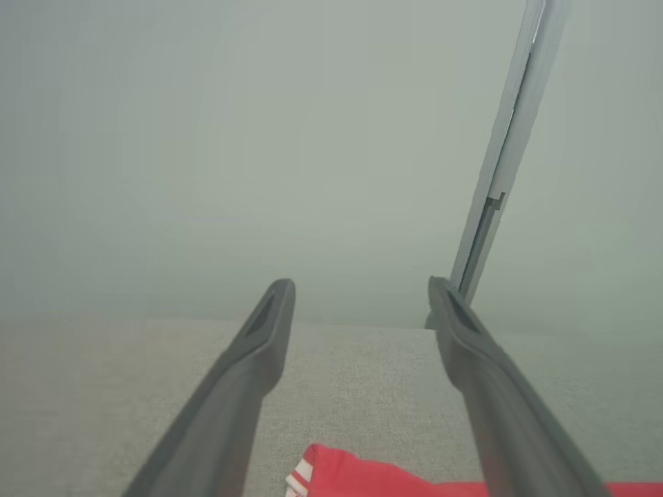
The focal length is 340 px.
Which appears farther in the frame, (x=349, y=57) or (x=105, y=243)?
(x=105, y=243)

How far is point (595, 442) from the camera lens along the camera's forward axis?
0.252 meters

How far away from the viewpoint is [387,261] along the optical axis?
0.661 m

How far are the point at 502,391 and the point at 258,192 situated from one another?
57.0cm

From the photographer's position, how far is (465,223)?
0.649 m

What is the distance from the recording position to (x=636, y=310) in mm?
743

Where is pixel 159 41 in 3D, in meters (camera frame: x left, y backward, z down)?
(0.244, -0.508, -0.296)

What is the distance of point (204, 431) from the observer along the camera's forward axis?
60mm

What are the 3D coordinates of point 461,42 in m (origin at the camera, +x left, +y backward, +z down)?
(-0.212, -0.538, -0.338)

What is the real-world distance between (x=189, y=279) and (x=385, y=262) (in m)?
0.366

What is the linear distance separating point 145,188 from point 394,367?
49.0cm

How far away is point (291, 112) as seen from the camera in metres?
0.558

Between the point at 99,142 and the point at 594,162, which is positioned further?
the point at 594,162

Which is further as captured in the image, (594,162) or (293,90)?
(594,162)

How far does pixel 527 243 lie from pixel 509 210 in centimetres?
8.9

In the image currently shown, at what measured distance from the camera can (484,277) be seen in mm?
702

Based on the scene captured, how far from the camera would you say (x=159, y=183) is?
57.7cm

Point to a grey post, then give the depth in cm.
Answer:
(505, 152), 61.6 cm
